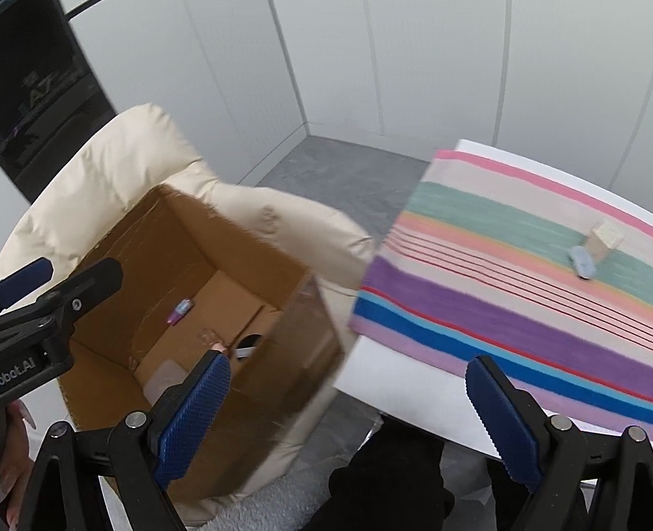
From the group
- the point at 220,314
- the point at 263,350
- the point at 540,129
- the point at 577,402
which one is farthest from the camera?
the point at 540,129

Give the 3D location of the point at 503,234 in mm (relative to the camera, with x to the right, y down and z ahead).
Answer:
(271, -49, 421)

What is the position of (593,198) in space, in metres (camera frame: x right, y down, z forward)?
(0.504, -0.132, 0.418)

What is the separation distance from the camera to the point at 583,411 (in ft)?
0.837

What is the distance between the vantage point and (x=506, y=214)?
441mm

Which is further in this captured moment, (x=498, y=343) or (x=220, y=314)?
(x=220, y=314)

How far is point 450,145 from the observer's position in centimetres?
105.6

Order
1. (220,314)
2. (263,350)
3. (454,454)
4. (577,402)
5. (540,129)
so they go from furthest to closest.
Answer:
(540,129) → (454,454) → (220,314) → (577,402) → (263,350)

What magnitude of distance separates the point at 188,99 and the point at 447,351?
1051 millimetres

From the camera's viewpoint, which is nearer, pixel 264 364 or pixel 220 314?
pixel 264 364

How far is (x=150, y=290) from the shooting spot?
0.448 m

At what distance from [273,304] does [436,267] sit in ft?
0.813

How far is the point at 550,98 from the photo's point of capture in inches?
25.68

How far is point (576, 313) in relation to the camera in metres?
0.325

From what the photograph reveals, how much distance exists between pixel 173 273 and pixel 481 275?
0.476 meters

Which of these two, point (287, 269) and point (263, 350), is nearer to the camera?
point (263, 350)

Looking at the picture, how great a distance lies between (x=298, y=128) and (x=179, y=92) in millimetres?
670

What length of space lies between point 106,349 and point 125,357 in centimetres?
4.7

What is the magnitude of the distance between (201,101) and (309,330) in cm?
99.3

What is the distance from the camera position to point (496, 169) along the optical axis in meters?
0.499

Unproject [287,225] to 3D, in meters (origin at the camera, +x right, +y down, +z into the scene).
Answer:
(-0.058, -0.058, 0.450)

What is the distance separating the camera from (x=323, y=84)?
3.772 ft

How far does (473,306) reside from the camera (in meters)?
0.372
